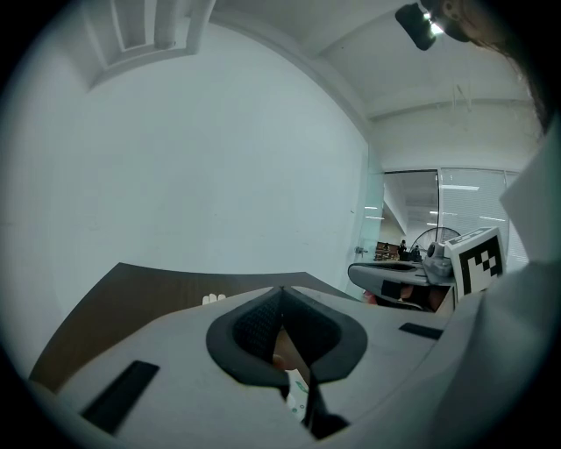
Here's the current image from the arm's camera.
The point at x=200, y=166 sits 23.9in from the camera.
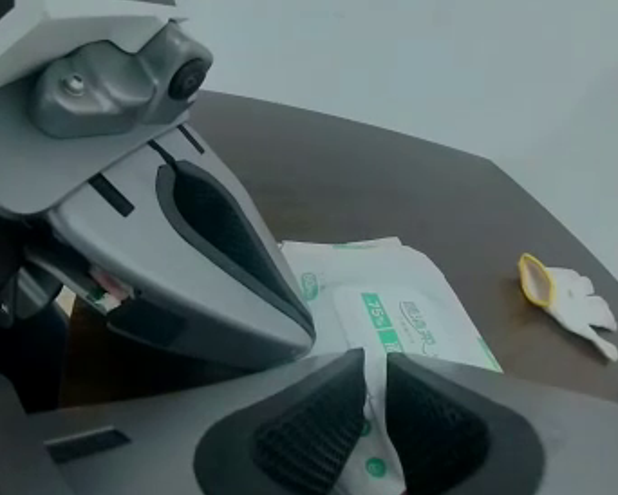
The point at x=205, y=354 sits 3.7in from the camera.
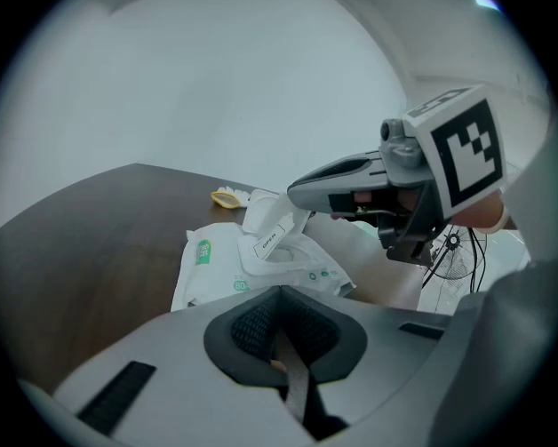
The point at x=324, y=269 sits 5.7in from the camera.
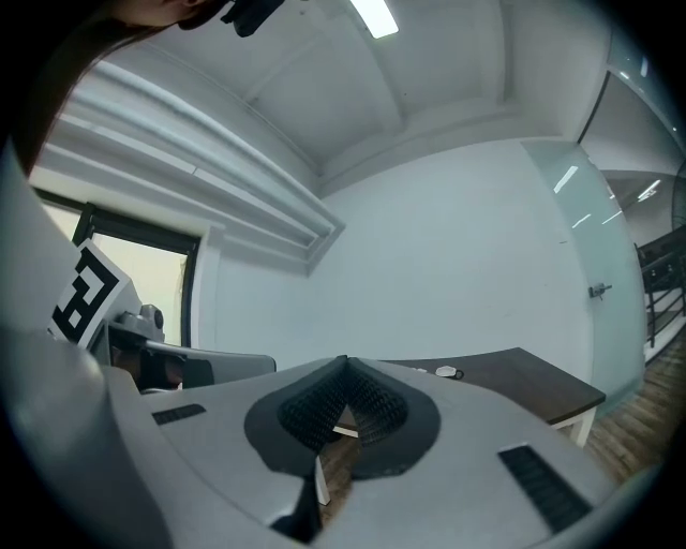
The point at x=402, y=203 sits 60.3in from the camera.
